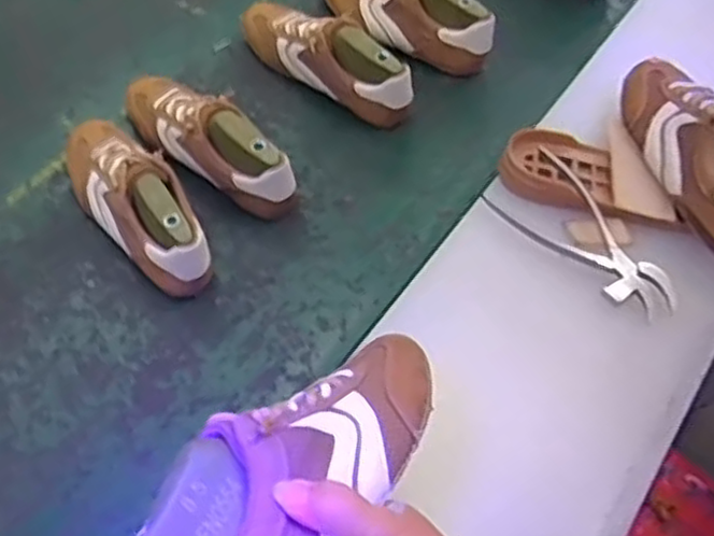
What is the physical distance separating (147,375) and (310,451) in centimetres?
34.4

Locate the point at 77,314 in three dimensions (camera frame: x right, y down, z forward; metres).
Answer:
(-0.290, 0.049, 0.737)

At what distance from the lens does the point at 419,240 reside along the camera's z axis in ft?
2.70

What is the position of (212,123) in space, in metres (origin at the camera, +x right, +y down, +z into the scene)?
(-0.158, -0.157, 0.782)

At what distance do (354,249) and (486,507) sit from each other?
30.1 centimetres

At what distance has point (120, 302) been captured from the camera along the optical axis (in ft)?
2.46

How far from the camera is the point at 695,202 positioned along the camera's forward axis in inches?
29.59

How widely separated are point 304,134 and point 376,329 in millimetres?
319

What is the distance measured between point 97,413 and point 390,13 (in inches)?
24.70

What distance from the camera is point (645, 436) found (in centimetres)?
66.7

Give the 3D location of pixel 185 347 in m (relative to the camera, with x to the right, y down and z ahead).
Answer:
(-0.173, 0.079, 0.727)

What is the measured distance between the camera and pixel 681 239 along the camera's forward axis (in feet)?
2.52

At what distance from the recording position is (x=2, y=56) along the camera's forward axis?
95.1cm

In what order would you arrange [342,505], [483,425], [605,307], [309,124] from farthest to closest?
[309,124], [605,307], [483,425], [342,505]

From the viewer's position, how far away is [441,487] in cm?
61.5

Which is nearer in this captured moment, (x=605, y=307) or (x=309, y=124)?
(x=605, y=307)

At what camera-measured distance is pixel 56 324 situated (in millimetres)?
728

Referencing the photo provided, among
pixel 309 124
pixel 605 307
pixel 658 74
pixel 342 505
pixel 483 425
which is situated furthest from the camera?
pixel 309 124

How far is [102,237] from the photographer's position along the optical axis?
31.19 inches

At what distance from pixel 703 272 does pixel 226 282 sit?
452mm

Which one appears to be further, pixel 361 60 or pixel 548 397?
pixel 361 60

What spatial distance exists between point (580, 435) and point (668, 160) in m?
0.30

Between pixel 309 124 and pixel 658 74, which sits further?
pixel 309 124
